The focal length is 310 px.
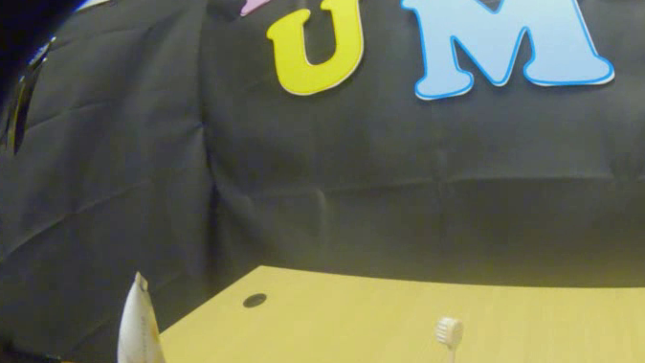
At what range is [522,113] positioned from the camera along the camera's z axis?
431 millimetres

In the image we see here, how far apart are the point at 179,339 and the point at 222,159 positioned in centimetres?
72.3

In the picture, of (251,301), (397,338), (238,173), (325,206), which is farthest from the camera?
(238,173)

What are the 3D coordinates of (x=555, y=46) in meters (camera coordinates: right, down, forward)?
(0.343, -0.290, 0.367)

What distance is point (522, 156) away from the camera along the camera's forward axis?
0.44m

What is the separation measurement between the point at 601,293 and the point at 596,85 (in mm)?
386

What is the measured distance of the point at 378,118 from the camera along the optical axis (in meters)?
0.65

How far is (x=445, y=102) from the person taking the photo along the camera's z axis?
1.757ft

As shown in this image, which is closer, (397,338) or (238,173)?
(397,338)

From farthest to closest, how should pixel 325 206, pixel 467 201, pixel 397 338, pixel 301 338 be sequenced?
pixel 325 206 > pixel 467 201 > pixel 301 338 > pixel 397 338

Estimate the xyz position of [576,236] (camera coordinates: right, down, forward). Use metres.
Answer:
(0.407, 0.085, 0.371)

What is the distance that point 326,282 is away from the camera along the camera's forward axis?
23.55 inches

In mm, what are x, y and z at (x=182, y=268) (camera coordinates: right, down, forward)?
(-538, 307, 1012)

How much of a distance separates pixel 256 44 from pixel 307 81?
30.4cm

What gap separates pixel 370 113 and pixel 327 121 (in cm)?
12.3

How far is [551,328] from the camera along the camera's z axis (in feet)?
0.88

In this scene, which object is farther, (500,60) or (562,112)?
(500,60)

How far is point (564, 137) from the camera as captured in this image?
0.38 m

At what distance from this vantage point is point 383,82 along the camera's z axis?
62.8cm

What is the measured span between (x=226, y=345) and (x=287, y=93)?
68.1 cm

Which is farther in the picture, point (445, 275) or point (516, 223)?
point (445, 275)

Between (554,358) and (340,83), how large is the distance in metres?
0.72

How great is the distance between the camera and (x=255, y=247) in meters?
0.95
